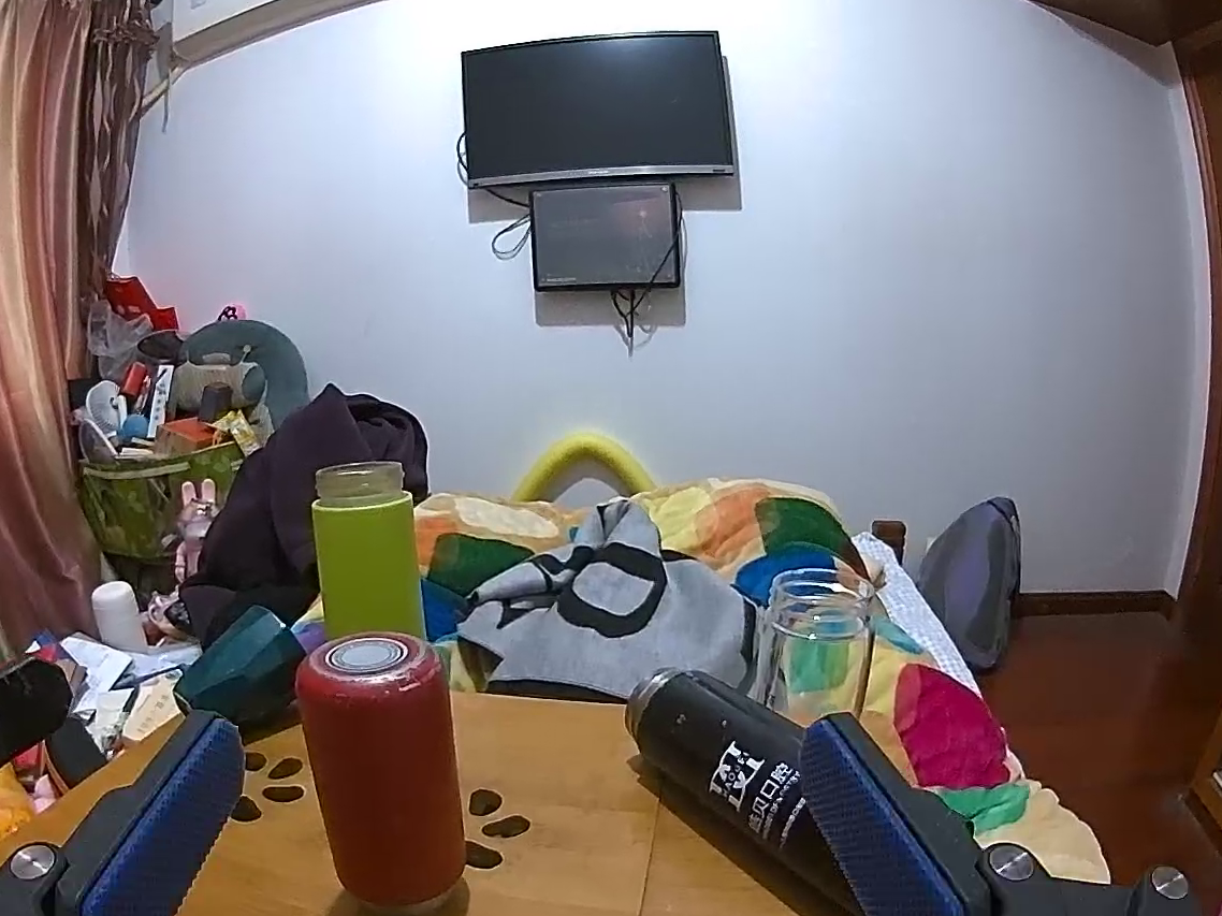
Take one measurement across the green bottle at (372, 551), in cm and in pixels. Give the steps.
True size ≈ 6.0 cm
Edge pixels: (317, 557), (416, 547)
Size in pixels = sqrt((416 - 317)^2 + (557 - 547)^2) = 100 px
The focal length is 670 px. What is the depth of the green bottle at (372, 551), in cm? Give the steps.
Depth = focal length * true size / size in pixels = 670 * 6.0 / 100 = 40.2 cm
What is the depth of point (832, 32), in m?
1.328
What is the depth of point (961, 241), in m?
1.439
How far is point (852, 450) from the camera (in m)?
1.722
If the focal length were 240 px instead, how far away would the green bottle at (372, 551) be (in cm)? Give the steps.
Depth = focal length * true size / size in pixels = 240 * 6.0 / 100 = 14.4 cm
